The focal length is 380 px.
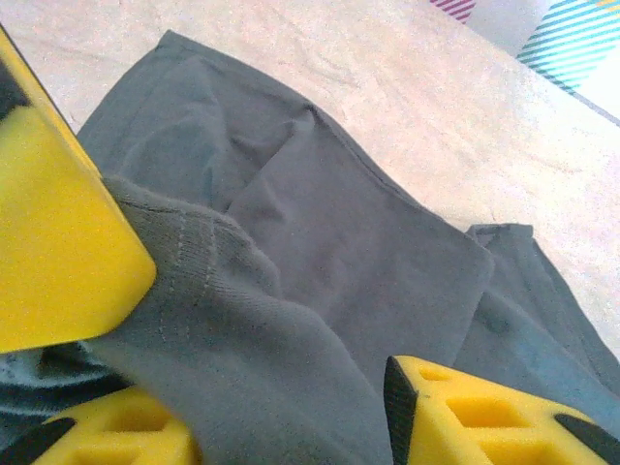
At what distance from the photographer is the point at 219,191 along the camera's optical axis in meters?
0.262

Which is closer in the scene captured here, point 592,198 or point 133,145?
point 133,145

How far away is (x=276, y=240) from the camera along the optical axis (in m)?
0.249

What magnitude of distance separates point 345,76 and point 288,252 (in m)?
0.241

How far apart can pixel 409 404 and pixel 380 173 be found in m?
0.269

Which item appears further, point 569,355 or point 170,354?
point 569,355

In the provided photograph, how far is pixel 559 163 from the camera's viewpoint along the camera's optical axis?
38.2 centimetres

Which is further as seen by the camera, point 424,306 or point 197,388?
point 424,306

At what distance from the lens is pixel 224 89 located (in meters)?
0.346

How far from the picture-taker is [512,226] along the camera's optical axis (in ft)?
1.024

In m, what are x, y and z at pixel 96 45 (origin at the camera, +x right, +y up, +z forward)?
(-0.202, 0.183, 0.364)

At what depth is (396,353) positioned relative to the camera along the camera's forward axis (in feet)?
0.754

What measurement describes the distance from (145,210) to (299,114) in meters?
0.288

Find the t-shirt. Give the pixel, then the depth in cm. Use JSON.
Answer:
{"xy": [320, 252], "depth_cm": 26.1}

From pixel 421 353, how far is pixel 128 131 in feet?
0.897

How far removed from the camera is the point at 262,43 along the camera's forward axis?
0.410 metres

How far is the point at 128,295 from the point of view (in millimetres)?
64

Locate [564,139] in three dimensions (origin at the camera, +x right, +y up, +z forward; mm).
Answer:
(278, 101, 405)
